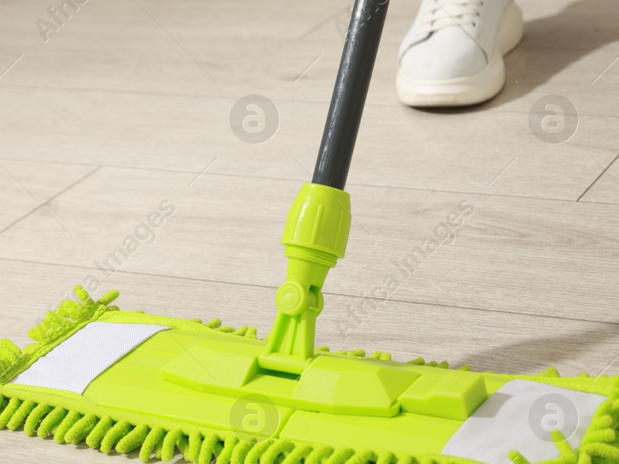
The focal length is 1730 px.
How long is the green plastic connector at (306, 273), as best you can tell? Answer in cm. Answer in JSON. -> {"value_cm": 11.8}
